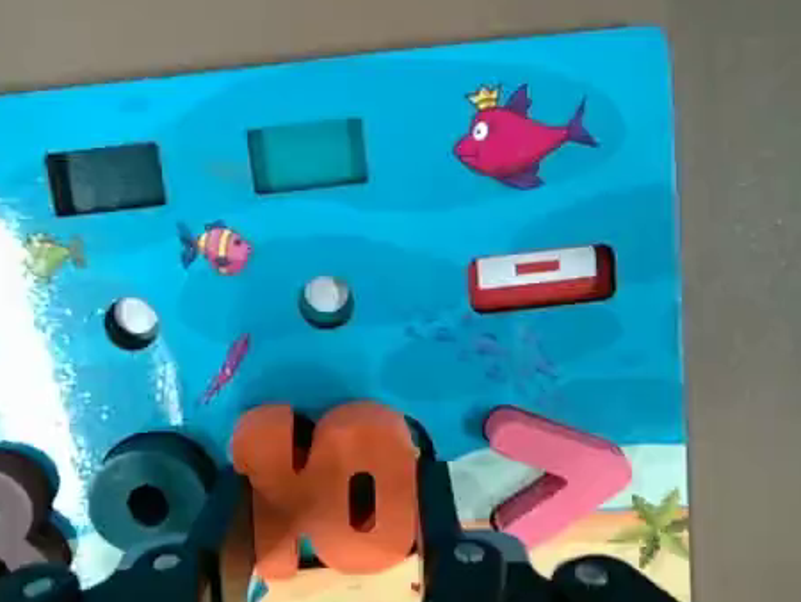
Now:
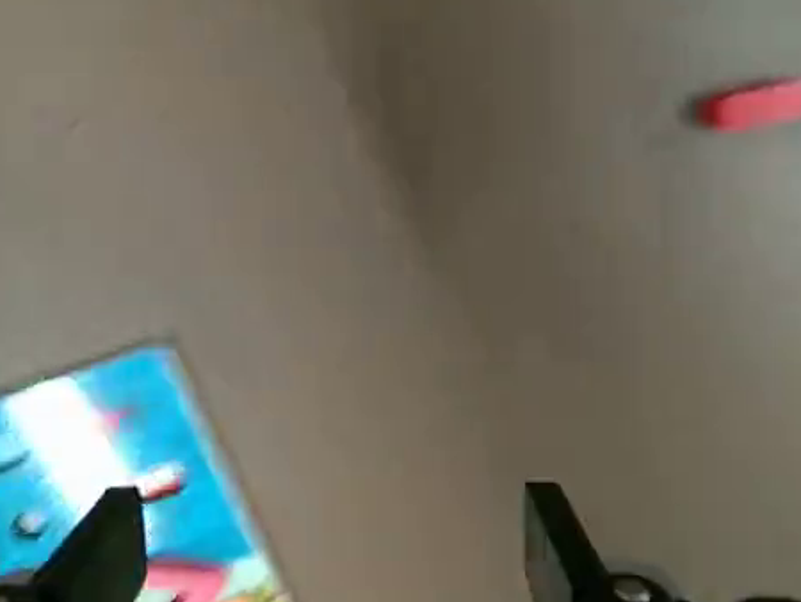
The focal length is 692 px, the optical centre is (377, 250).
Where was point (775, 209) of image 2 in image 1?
out of view
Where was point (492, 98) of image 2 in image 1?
out of view
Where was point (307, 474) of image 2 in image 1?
[793, 323]
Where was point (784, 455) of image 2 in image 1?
out of view
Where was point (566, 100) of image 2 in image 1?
out of view
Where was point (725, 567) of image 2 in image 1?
out of view
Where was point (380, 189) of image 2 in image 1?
out of view
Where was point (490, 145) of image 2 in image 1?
out of view
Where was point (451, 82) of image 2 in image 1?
out of view
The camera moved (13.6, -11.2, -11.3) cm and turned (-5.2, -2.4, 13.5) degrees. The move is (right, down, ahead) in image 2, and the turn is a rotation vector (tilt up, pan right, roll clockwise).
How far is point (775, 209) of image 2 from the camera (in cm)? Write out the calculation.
In image 1: out of view, so can't triangulate
Estimated depth ≈ 25.4 cm
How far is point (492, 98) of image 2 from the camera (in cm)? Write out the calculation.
In image 1: out of view, so can't triangulate
Estimated depth ≈ 24.2 cm
